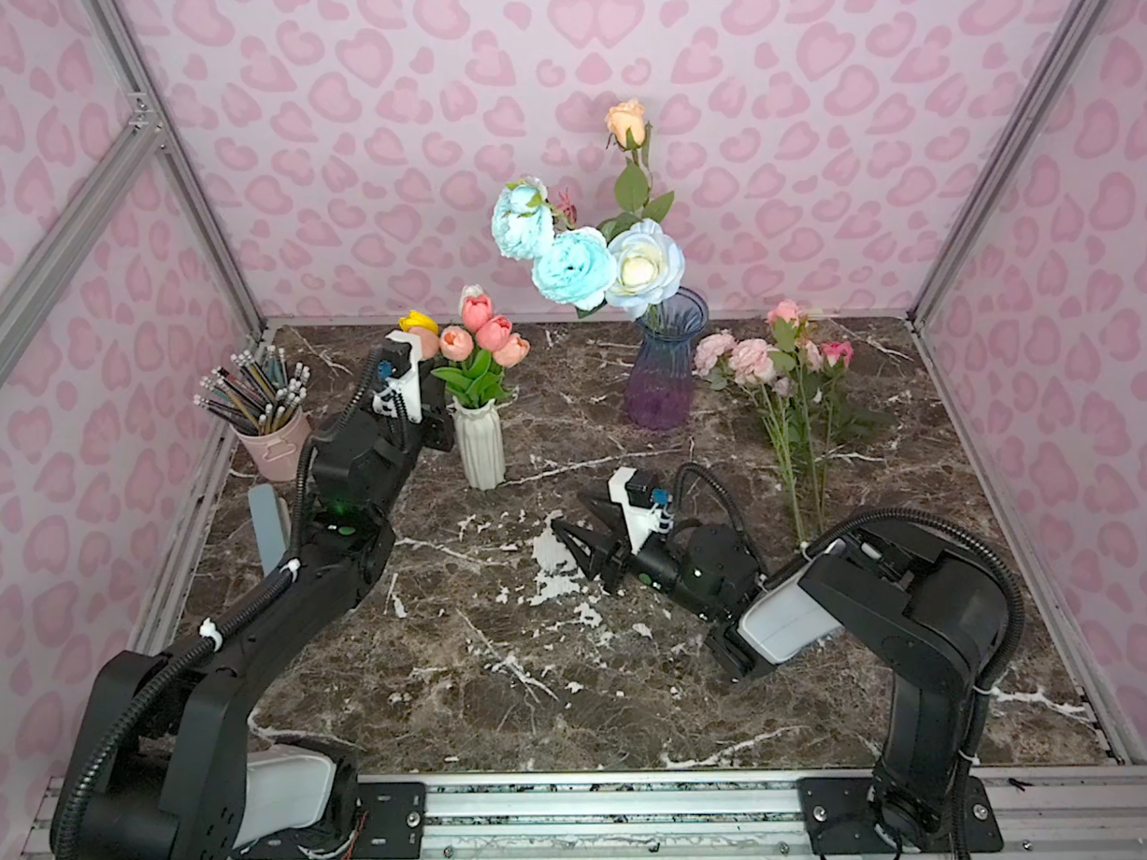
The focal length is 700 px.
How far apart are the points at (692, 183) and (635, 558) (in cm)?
59.0
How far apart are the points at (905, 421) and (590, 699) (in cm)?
64.9
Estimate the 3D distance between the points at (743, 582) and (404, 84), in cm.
76.6
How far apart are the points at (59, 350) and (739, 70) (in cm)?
92.0
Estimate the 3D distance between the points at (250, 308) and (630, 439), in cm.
70.7
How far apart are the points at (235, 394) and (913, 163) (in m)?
1.03
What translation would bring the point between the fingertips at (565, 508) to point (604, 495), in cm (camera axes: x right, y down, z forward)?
4.7, -1.5, -0.1
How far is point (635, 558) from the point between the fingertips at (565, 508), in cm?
10.7
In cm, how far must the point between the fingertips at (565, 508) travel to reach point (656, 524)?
12.3
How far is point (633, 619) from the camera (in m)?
0.90
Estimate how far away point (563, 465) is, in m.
1.04
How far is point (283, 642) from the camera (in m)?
0.52
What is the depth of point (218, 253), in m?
1.12
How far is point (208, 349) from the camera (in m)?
1.15
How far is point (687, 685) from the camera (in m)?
0.84
